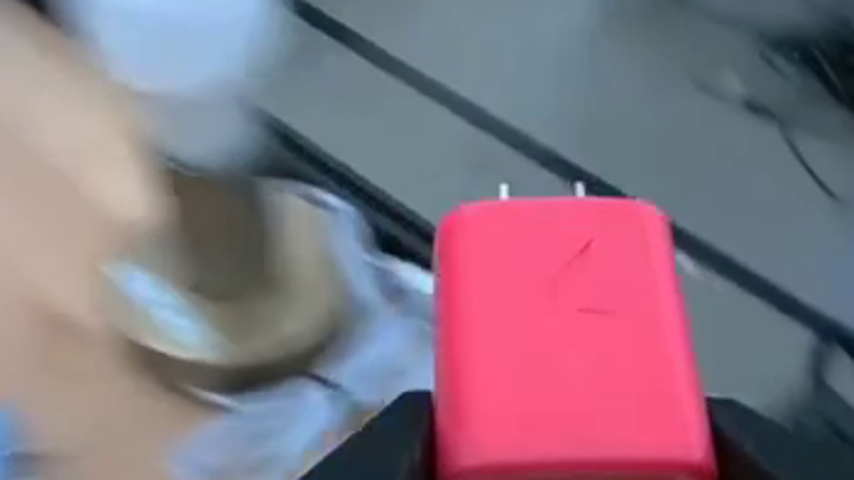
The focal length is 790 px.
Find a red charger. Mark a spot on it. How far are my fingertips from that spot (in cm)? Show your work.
Where the fingertips would meet: at (560, 424), depth ≈ 10.9 cm
Red charger: at (573, 444), depth ≈ 8.3 cm
Forward = object depth − fingertip depth = 8.3 − 10.9 = -2.6 cm
Right of the fingertips ≈ -0.1 cm
Down from the fingertips ≈ -0.2 cm
Total distance = √(forward² + right² + down²) = √((-2.6)² + (-0.1)² + (-0.2)²) = 2.6 cm
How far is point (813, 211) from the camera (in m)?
1.77
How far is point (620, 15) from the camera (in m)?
2.28
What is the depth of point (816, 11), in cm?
244.9
